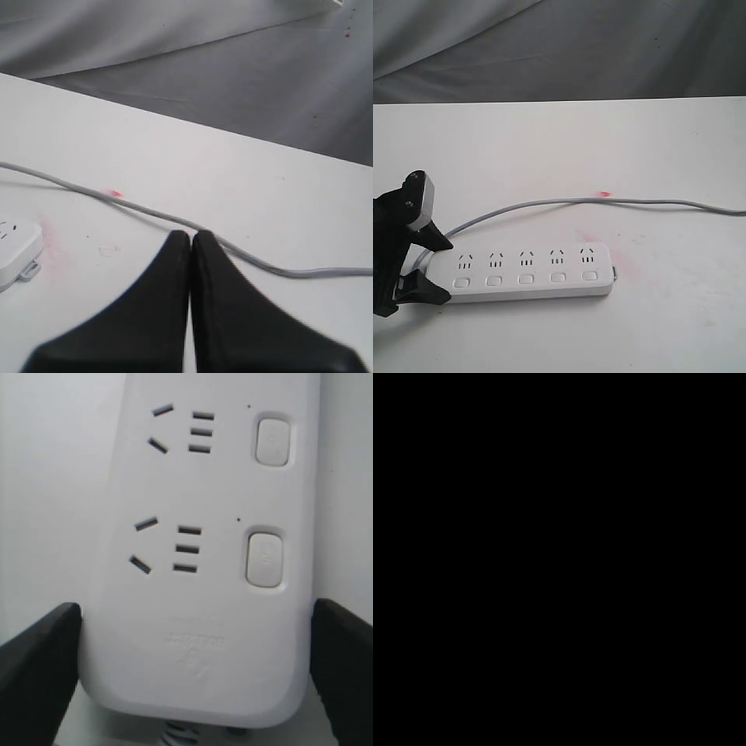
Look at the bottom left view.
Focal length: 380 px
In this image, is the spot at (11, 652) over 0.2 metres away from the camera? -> no
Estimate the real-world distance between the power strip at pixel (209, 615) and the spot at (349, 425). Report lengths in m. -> 0.107
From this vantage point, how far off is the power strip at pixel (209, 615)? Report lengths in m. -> 0.117
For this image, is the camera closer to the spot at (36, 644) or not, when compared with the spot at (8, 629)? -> yes
